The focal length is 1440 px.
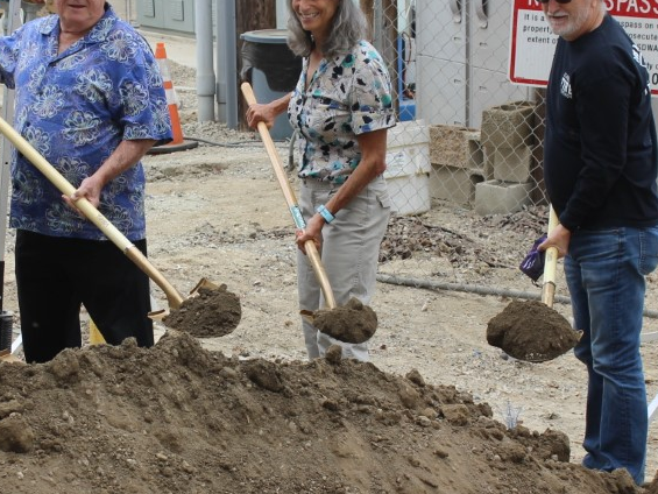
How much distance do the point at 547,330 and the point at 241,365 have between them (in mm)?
1060

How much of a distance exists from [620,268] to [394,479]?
122cm

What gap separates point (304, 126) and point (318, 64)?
0.80 feet

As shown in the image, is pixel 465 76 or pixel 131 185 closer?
pixel 131 185

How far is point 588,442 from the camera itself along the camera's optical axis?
5660 millimetres

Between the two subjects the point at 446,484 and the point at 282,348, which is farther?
the point at 282,348

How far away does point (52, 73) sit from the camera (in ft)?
17.5

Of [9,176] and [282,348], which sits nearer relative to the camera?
[9,176]

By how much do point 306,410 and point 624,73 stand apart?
1580 millimetres

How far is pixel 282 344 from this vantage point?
25.7 feet

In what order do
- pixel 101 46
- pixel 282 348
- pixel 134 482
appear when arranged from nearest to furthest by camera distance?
pixel 134 482
pixel 101 46
pixel 282 348

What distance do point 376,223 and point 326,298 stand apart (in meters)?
0.39

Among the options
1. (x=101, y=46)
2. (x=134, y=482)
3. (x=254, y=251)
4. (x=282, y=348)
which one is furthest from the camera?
(x=254, y=251)

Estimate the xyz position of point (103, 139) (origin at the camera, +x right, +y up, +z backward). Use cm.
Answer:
(-84, 40, -536)

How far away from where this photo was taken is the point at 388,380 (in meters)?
5.09

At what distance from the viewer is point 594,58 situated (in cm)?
503

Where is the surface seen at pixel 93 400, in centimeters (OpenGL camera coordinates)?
(-76, -50, -461)

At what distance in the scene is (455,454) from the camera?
4.87 m

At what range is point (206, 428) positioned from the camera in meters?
4.70

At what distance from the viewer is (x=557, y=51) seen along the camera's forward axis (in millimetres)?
5231

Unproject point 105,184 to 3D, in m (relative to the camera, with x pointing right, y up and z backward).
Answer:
(-0.83, 0.23, -5.30)

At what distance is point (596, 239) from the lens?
5.24 metres

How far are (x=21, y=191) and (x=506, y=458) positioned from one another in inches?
80.4
